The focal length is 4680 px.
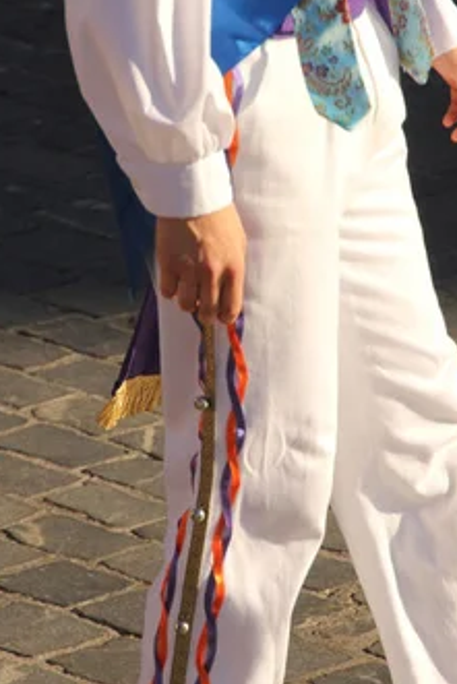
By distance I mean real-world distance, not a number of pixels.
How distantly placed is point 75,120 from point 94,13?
7.65 m

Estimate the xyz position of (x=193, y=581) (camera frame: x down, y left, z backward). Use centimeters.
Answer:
(31, 4, -599)

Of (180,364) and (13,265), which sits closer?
(180,364)

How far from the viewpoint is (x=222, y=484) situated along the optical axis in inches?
234

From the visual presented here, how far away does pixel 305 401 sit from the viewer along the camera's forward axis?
5.92 meters

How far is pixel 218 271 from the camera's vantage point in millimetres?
5572

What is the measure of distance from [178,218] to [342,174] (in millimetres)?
458

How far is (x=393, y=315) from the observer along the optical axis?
622 centimetres

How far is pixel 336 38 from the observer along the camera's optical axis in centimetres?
584

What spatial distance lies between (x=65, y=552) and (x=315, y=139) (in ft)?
9.44

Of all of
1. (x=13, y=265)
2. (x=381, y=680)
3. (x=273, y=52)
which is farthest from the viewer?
(x=13, y=265)

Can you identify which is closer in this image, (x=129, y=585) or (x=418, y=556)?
(x=418, y=556)

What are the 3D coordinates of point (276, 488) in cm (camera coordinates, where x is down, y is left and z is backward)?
(19, -6, -595)

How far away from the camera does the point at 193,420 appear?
235 inches

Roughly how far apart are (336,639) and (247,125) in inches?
93.9

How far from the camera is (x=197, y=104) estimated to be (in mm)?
5419

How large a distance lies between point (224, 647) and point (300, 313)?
470mm

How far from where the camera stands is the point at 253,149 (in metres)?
5.74

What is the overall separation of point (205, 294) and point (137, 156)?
7.7 inches

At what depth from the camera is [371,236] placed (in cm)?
615

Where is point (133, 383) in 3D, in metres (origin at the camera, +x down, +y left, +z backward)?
(0.06, 0.13, -6.31)

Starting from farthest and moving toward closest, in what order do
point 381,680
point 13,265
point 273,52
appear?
point 13,265, point 381,680, point 273,52
